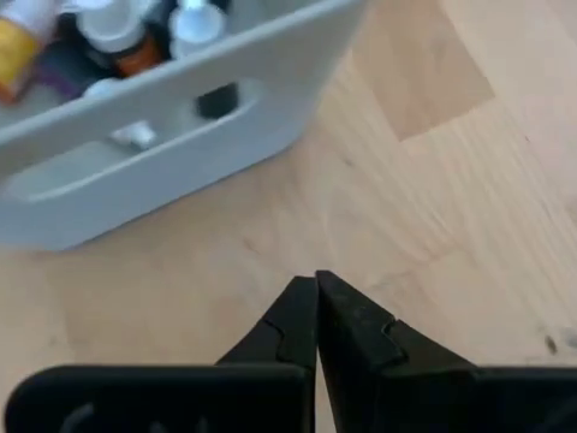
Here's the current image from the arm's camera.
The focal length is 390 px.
hey which is further back, point (494, 41) or point (571, 331) -> point (494, 41)
Find the depth of point (227, 168). -> 13.9cm
Find the distance between point (571, 331) and point (17, 21). -> 23.0cm
How far does point (516, 356) lie from the point of view of this shot? -> 14.2cm
How far from the camera would you say point (17, 21) is? -> 13.3cm
Based on this photo, what's the distance between point (227, 168) and point (494, 41)? -> 13.2cm
Estimate the camera's range to point (320, 389). -> 13.4cm
